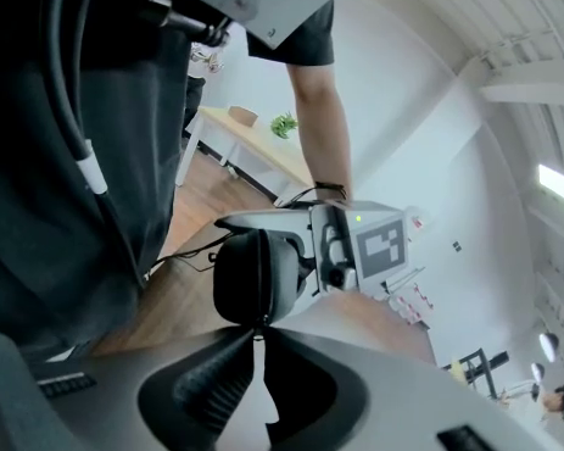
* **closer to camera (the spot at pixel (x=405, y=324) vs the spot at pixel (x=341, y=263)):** the spot at pixel (x=341, y=263)
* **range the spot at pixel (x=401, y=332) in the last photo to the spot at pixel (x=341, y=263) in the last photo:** 11 ft
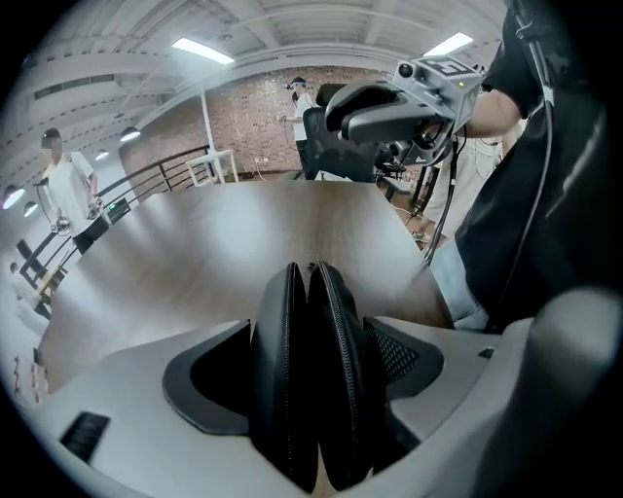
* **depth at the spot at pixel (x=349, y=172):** 3 ft
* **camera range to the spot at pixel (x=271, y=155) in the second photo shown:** 11 ft
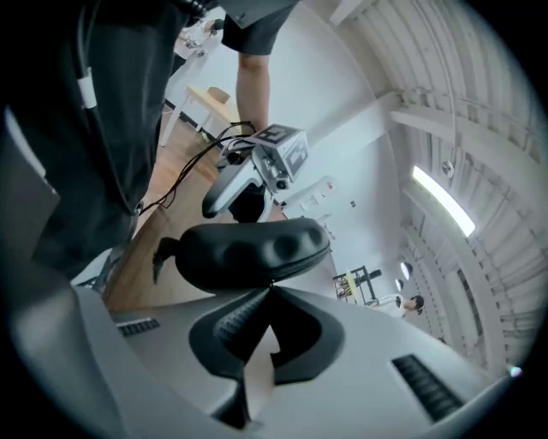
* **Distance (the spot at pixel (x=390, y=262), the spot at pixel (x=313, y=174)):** 17 ft
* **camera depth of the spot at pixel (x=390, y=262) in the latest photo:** 13 ft
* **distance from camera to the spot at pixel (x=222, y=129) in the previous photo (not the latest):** 9 ft
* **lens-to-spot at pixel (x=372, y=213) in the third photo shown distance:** 10 ft
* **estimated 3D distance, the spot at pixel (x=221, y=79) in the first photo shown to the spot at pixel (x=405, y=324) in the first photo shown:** 15 ft
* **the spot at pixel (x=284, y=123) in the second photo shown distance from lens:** 9 ft
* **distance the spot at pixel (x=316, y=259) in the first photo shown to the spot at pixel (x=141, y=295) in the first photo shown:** 1 ft
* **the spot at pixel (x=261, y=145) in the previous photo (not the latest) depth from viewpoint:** 10 ft
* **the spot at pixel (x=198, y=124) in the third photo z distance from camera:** 6 ft
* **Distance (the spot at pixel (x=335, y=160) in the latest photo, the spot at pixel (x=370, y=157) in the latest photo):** 3 ft
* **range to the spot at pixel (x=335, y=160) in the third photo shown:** 6 ft
